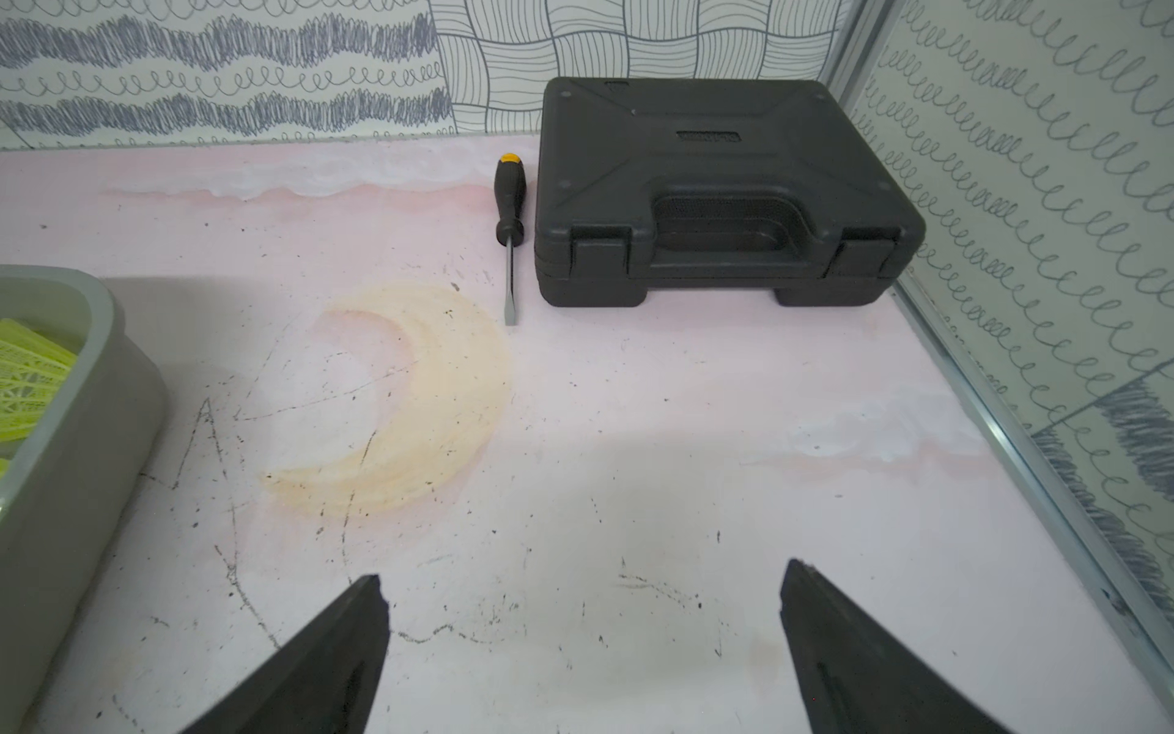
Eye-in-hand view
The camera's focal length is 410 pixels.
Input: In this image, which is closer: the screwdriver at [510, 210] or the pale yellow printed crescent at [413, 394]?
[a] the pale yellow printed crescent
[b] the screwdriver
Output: a
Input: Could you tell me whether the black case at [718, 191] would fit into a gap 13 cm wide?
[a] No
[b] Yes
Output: a
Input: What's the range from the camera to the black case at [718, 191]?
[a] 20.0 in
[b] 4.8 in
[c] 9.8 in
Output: c
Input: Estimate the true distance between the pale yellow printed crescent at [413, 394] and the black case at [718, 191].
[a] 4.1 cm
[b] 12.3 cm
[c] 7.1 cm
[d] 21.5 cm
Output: d
